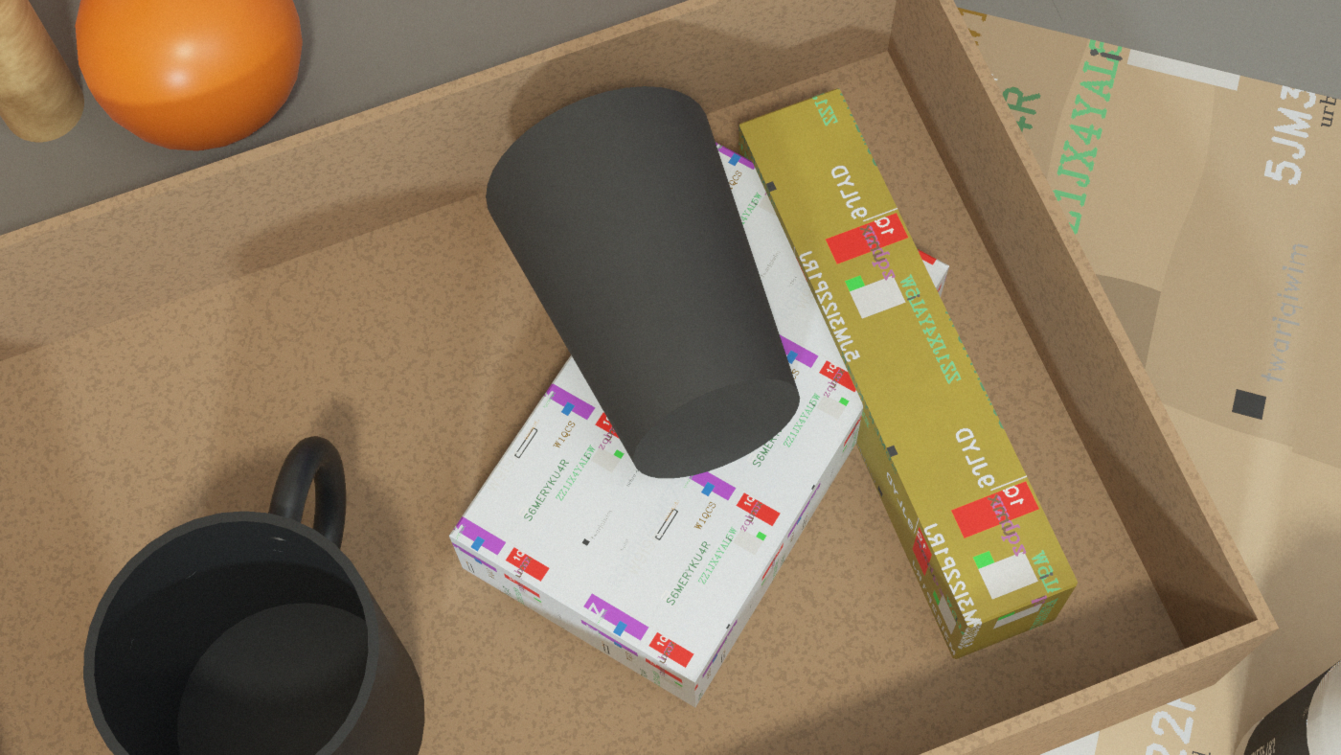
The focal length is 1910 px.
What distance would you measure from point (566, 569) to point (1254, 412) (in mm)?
245

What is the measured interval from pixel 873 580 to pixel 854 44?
0.20 m

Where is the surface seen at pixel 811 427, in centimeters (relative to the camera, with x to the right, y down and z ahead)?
(4.5, 1.6, 61.3)

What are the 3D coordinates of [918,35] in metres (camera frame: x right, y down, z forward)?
(0.086, -0.119, 0.667)

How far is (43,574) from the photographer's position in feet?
2.10

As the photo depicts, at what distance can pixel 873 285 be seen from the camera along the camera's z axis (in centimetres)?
62.4

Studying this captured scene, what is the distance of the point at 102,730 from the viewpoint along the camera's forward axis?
524 millimetres

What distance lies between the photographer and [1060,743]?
61.0 centimetres

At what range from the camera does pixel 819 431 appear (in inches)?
24.11

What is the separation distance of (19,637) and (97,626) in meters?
0.11

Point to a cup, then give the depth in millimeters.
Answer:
(647, 276), 573 millimeters

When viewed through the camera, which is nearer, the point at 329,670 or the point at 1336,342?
the point at 329,670

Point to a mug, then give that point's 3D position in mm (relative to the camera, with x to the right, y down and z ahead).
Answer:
(253, 636), at (-136, 85, 626)

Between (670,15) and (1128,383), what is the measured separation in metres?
0.19

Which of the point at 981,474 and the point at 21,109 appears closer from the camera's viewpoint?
the point at 981,474

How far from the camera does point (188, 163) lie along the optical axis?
699mm

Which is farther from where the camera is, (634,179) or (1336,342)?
(1336,342)

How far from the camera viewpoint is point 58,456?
0.65 m

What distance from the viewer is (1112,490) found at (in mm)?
638
